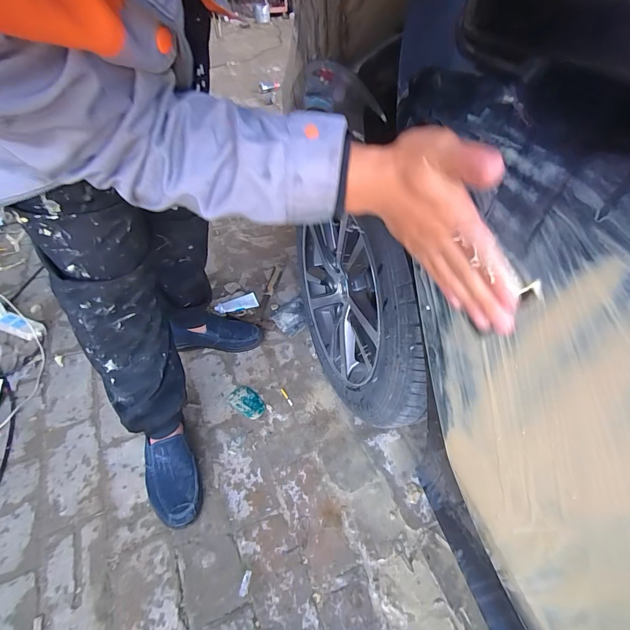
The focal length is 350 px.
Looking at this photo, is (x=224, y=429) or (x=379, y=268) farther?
(x=224, y=429)

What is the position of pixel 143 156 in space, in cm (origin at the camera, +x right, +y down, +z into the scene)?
(-14.5, -13.4, 29.1)

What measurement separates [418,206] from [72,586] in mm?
841

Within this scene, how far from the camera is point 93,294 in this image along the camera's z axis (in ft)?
1.671

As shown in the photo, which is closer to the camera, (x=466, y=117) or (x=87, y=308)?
(x=466, y=117)

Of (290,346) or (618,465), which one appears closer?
(618,465)

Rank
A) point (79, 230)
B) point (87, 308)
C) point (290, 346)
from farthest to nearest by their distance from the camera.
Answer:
point (290, 346)
point (87, 308)
point (79, 230)

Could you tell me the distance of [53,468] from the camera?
764mm

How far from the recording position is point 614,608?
0.260 metres

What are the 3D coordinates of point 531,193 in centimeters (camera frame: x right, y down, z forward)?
(15.0, -8.5, 24.4)

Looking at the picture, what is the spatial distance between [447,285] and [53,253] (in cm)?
51.5

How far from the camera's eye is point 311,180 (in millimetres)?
310

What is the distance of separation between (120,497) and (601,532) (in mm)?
811

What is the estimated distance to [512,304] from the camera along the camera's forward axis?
0.271 m

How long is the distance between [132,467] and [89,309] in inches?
17.03

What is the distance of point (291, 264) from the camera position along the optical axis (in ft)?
4.223

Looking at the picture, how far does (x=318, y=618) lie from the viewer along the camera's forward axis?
64.2cm

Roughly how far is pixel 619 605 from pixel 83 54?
512mm

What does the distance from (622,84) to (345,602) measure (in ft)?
2.662

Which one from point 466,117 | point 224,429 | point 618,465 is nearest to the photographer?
point 618,465

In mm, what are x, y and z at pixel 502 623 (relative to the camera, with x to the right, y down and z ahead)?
(247, 406, 479)

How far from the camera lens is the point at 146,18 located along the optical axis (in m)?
0.228

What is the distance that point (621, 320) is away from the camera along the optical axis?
207 millimetres
